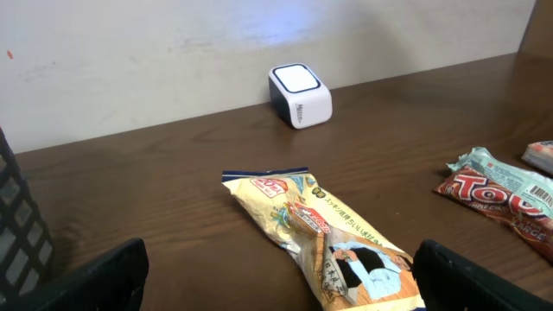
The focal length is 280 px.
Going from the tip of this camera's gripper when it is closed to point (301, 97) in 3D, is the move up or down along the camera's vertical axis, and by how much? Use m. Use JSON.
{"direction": "up", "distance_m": 0.137}

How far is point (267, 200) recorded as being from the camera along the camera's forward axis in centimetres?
27.5

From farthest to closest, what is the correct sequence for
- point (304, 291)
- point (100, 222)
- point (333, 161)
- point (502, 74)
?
point (502, 74) > point (333, 161) > point (100, 222) > point (304, 291)

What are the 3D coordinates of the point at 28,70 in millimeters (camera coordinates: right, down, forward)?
(-412, -141, 457)

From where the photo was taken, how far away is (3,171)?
8.05 inches

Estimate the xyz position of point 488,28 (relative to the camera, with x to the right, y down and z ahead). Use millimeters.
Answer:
(584, -354, 771)

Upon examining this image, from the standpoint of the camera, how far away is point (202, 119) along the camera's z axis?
0.582 m

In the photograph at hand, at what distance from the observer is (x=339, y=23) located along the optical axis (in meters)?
0.610

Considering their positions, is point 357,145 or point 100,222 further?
point 357,145

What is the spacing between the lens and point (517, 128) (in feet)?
1.569

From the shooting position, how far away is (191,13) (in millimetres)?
502

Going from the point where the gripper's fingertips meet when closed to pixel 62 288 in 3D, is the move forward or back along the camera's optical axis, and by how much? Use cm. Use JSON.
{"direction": "back", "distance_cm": 3.1}

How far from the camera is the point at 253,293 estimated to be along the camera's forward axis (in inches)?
10.13

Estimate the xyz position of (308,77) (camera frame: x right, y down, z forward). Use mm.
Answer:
(56, -150, 536)

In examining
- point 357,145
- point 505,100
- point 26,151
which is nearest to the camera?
point 357,145

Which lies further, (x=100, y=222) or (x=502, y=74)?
(x=502, y=74)

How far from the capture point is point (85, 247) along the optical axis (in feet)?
1.030

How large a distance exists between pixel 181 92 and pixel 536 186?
56.1cm

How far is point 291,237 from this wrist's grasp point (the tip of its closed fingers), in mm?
184

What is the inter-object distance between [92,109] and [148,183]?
229 millimetres

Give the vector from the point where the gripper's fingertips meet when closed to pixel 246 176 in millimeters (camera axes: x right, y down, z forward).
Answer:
(-34, -11, 208)

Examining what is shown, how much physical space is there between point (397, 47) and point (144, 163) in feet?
2.076

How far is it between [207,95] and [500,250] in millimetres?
528

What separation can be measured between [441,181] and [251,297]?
28.6 cm

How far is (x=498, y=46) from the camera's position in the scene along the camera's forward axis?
81.7 centimetres

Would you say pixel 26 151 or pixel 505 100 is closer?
pixel 26 151

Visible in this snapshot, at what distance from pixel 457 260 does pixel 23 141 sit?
66.8 centimetres
